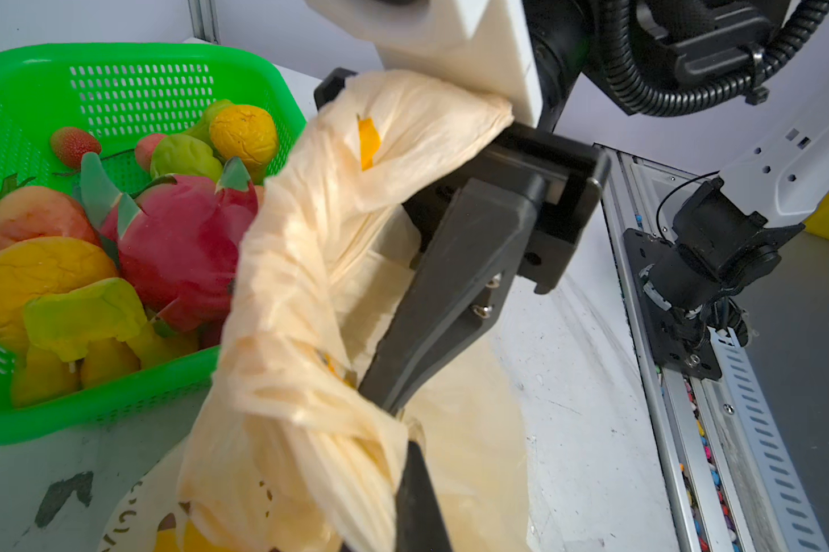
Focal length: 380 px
(1) If a robot misplaced the pink dragon fruit seen at x=175, y=231 onto the yellow fake fruit seen at x=39, y=266's location, which direction in the image fixes it, right or left?
Solution: right
(2) When swapping the yellow fake fruit seen at x=39, y=266 and the pink dragon fruit seen at x=175, y=231, which object travels toward the right of the frame: the pink dragon fruit seen at x=175, y=231 or the yellow fake fruit seen at x=39, y=266?
Solution: the yellow fake fruit
